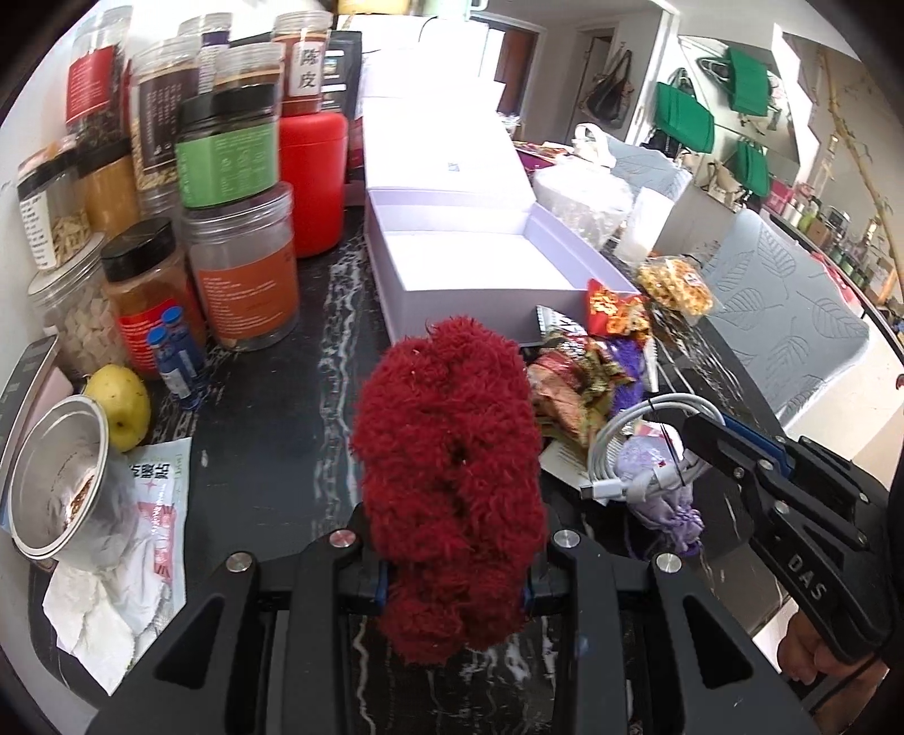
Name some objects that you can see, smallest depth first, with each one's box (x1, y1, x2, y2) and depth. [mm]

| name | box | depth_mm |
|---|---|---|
| plastic jar | [176, 84, 279, 209] | 135 |
| small blue bottle | [146, 326, 202, 409] | 161 |
| white coiled cable | [585, 394, 725, 503] | 161 |
| small blue bottle | [161, 306, 205, 380] | 169 |
| plastic jar | [183, 182, 299, 351] | 181 |
| red plastic canister | [279, 112, 348, 257] | 247 |

